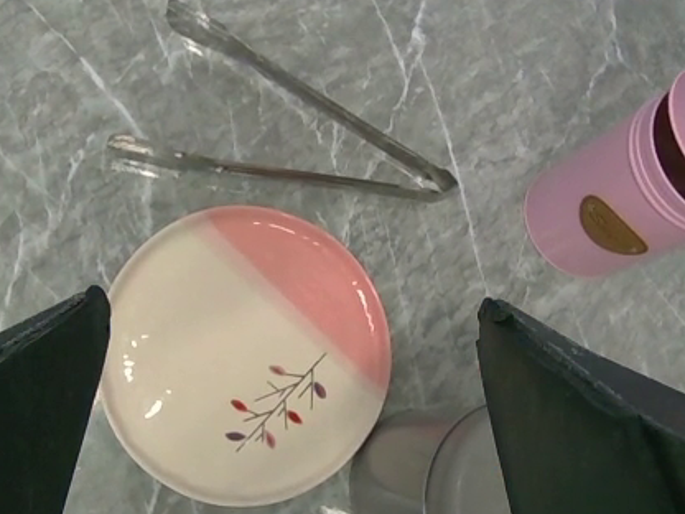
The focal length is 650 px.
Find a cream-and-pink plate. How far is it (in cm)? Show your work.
Location: (244, 386)
Opposite edges: (232, 504), (263, 207)
Size in pixels = sqrt((263 - 232)**2 + (504 - 207)**2) = 299 px
Actual size ~ 20.9 cm
Distance = focal length * actual size / size in pixels = 650 * 20.9 / 299 = 45.4 cm
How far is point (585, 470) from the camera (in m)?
0.090
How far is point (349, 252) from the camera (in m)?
0.492
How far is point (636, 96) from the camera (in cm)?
62.9
